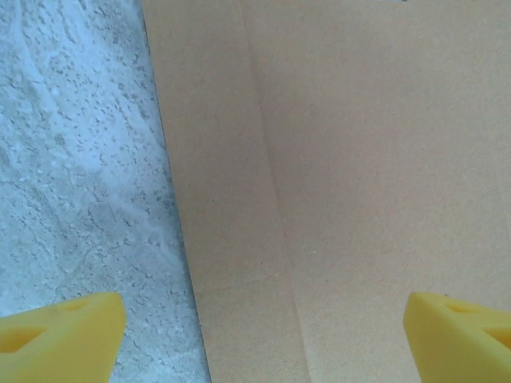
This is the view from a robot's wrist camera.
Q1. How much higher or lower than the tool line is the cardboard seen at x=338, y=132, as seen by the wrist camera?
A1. up 1.1 inches

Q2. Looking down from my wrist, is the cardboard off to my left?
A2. no

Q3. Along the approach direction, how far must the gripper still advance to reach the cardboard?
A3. around 3.7 inches

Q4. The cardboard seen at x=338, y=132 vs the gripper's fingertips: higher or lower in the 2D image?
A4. higher

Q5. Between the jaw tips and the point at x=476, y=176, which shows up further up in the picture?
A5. the point at x=476, y=176

